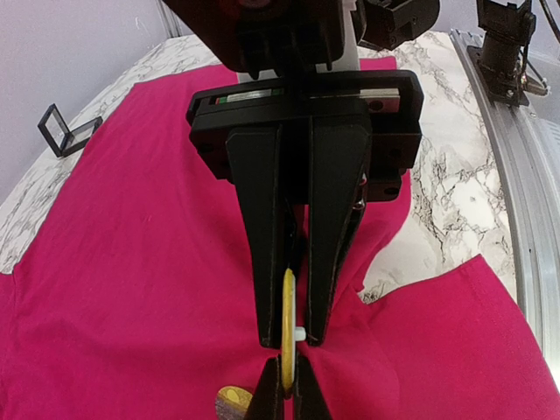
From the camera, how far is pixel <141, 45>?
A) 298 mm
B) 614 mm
B

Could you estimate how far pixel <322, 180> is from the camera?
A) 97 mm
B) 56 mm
A

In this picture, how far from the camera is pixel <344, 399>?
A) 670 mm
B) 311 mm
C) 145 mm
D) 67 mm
C

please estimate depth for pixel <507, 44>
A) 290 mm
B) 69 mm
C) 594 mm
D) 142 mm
A

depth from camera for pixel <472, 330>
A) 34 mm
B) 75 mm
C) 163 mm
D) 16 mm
C

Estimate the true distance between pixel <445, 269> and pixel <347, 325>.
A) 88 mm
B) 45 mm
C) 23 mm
A

